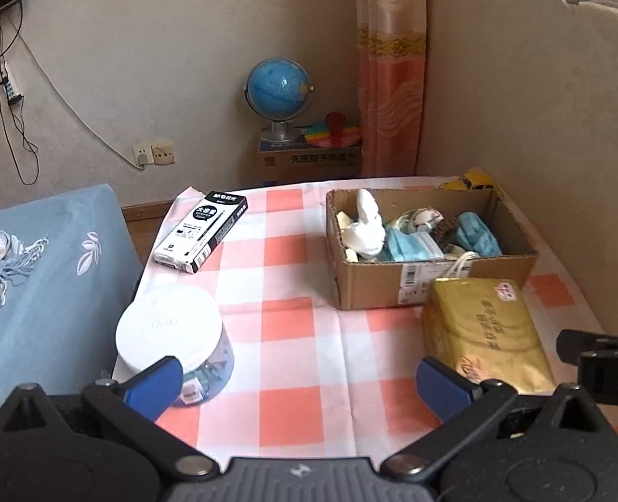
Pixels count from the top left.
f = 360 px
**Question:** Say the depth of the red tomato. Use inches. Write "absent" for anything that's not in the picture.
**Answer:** absent

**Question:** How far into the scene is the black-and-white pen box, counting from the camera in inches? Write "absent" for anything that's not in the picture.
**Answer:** 19

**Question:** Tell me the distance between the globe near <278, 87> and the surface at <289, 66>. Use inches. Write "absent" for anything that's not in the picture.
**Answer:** 3

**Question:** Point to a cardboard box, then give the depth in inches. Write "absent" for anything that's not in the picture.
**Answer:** <400, 284>, 14 inches

